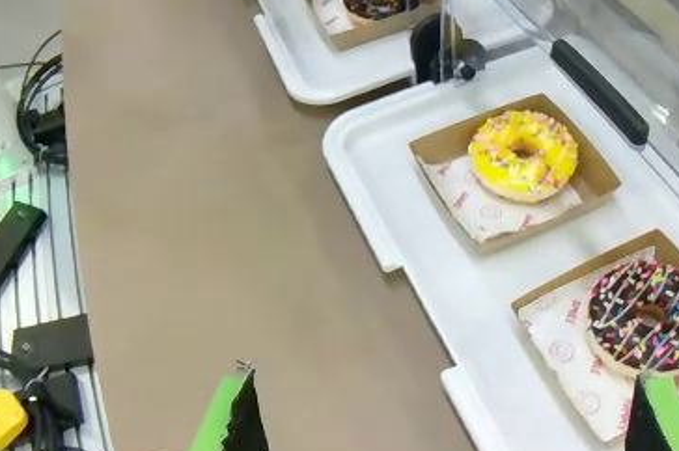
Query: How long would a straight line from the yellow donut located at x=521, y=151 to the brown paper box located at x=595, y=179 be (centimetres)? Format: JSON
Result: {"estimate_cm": 7.1}
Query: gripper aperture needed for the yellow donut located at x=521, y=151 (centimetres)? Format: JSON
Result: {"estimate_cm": 9.1}
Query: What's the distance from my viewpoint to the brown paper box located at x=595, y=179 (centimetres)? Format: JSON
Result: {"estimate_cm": 57.0}
